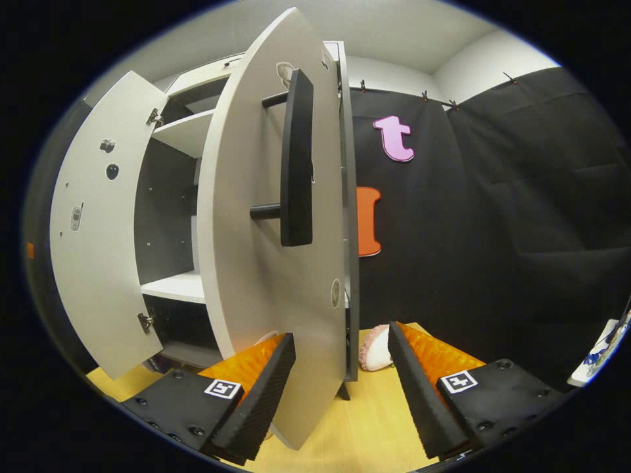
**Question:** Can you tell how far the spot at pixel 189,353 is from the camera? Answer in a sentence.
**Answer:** Its depth is about 43.4cm.

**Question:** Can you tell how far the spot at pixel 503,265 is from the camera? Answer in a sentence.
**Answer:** Its depth is about 66.7cm.

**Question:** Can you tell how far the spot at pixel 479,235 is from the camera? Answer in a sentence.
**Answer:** Its depth is about 80.3cm.

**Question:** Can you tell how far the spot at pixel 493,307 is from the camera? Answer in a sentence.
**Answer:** Its depth is about 69.1cm.

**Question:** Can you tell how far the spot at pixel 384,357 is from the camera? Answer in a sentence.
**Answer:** Its depth is about 53.2cm.

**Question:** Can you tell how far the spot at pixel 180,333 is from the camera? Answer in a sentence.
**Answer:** Its depth is about 52.9cm.

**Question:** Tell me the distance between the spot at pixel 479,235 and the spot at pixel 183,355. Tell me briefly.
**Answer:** About 132.0cm.

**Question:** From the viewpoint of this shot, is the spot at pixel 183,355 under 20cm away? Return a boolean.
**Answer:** False

